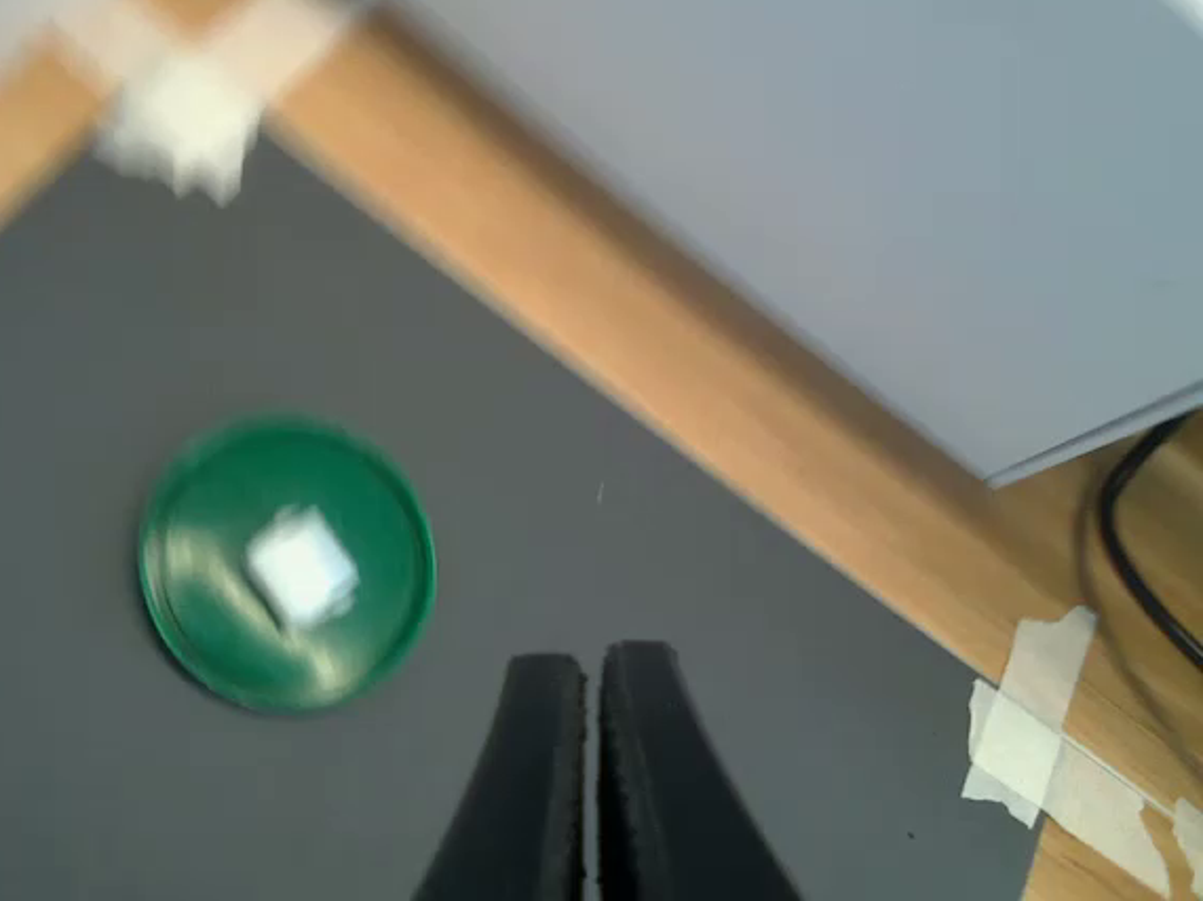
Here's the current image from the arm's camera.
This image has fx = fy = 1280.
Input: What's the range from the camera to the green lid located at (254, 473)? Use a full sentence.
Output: The green lid located at (254, 473) appears at a camera distance of 38.5 cm.
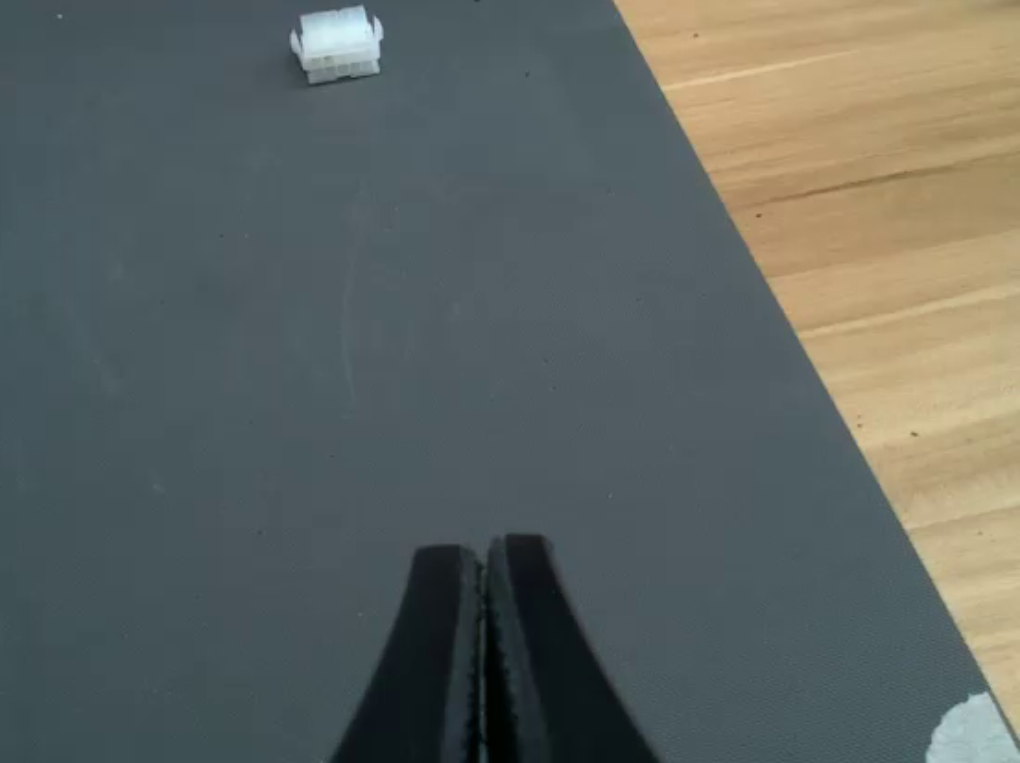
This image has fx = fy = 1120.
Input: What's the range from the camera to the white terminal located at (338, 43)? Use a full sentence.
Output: The white terminal located at (338, 43) appears at a camera distance of 37.6 cm.
